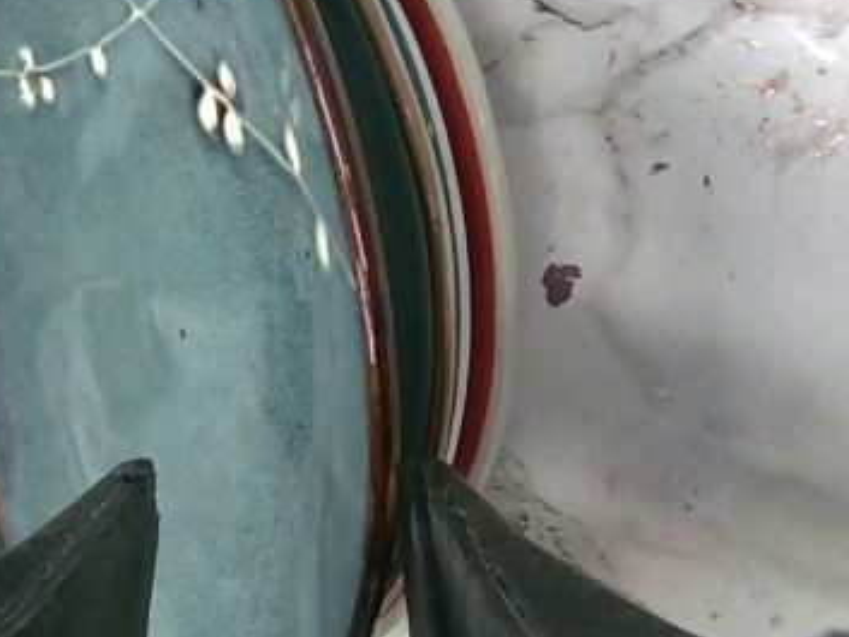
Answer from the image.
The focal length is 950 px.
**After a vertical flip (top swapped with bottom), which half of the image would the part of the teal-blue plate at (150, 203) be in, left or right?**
Left.

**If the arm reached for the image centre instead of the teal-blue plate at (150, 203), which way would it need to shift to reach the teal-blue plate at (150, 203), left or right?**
Left.

